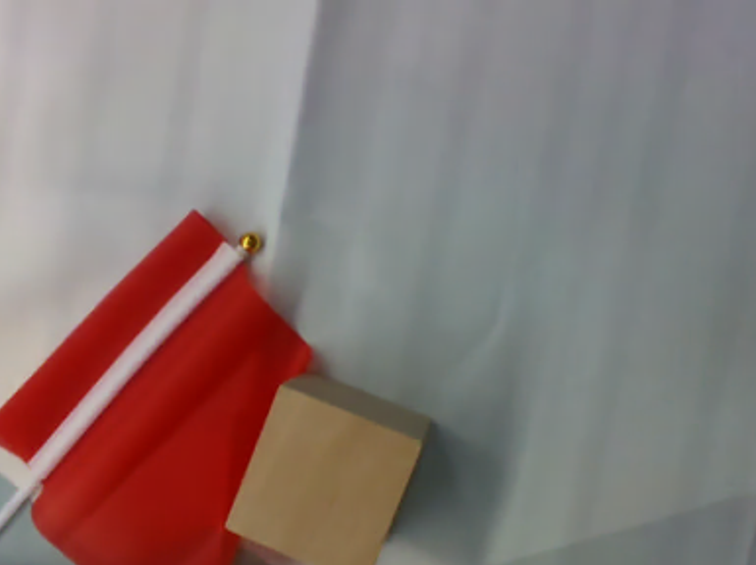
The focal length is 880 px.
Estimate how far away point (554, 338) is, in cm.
37.0
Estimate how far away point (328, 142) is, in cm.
37.7
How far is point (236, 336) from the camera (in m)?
0.385
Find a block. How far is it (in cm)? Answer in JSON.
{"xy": [338, 452], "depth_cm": 32.6}
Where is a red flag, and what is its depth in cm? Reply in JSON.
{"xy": [132, 507], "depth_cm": 39.1}
